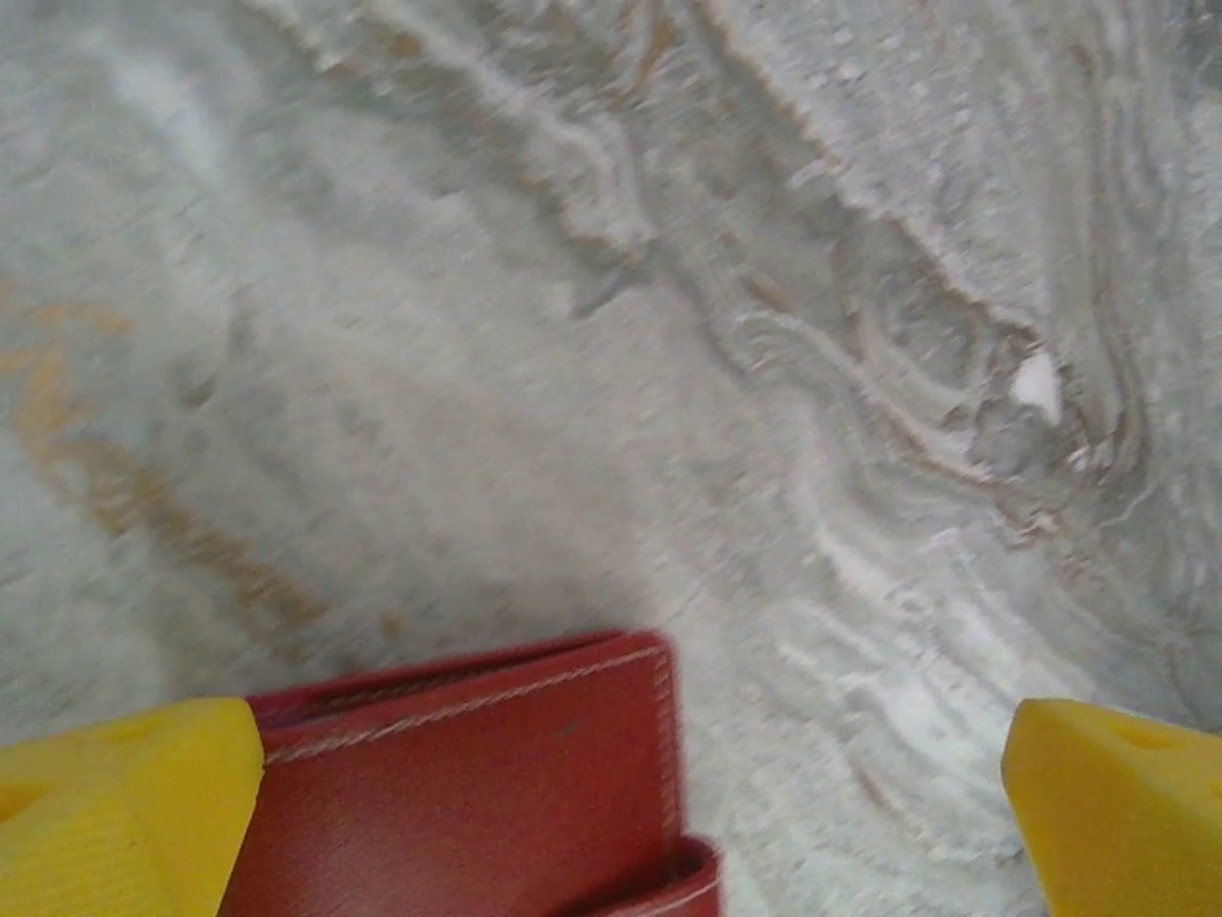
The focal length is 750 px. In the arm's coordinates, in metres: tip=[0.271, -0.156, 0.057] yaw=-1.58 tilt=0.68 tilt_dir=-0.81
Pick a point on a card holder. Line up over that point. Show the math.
Card holder: pixel (478, 784)
Spot straight below the gripper: (537, 681)
Error right in the image: about -0.010 m
Error up in the image: about -0.014 m
Image right, in the arm's axes = (cos(yaw), sin(yaw)) = (cos(-1.58), sin(-1.58)) = (-0.009, -1.000)
Image up, in the arm's axes = (-sin(yaw), cos(yaw)) = (1.000, -0.009)
Move = error right * image right + error up * image up = -0.010 * (-0.009, -1.000) + (-0.014) * (1.000, -0.009) = (-0.014, 0.010) m
New position = tip + move = (0.271, -0.156) + (-0.014, 0.010) = (0.257, -0.146) m
Distance to move = sqrt((-0.014)^2 + 0.010^2) = 0.017 m
Lined up already (within 0.02 m)? 0.017 < 0.02, so yes
